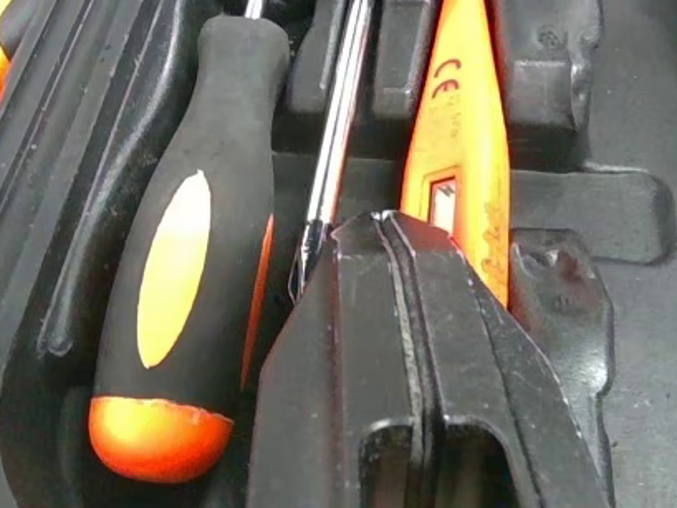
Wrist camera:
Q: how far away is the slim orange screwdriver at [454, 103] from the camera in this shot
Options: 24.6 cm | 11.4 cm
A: 11.4 cm
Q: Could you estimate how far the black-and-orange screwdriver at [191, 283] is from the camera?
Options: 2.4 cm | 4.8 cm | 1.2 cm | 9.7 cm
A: 9.7 cm
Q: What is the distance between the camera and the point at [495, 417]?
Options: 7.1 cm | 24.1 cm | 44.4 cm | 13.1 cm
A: 7.1 cm
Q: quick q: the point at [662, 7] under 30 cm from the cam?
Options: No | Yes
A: Yes
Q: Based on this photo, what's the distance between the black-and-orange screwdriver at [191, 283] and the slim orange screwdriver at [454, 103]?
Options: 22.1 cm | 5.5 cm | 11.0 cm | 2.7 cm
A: 5.5 cm
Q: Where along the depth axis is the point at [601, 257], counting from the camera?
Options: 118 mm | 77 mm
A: 118 mm
